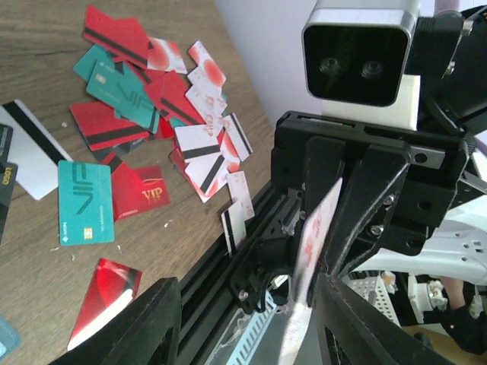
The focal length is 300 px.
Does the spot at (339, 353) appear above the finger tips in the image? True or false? False.
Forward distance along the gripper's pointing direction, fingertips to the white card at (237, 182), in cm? Only counting the approach direction, the white card at (237, 182) is forward of the fingertip plane by 41.0 centimetres.
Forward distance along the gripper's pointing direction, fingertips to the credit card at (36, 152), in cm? Only counting the approach direction, the credit card at (36, 152) is forward of the fingertip plane by 19.8 centimetres.
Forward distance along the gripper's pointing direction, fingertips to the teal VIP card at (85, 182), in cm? Only counting the approach direction, the teal VIP card at (85, 182) is forward of the fingertip plane by 21.4 centimetres.
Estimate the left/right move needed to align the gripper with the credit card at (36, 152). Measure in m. The left/right gap between the gripper fingers and the credit card at (36, 152) measures 0.203 metres to the left.
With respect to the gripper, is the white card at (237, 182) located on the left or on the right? Measured against the claw, the white card at (237, 182) lies left.
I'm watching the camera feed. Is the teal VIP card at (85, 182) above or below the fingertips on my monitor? In the shot, the teal VIP card at (85, 182) is above the fingertips.
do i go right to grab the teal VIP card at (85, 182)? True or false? false
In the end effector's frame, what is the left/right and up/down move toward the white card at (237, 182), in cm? The in-plane displacement from the gripper axis to the white card at (237, 182) amounts to 1.7 centimetres to the left and 14.6 centimetres down.
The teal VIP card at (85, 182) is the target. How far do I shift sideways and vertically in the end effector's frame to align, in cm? To line the gripper up with the teal VIP card at (85, 182) in its own frame, it should move 17.1 centimetres to the left and 5.8 centimetres down.
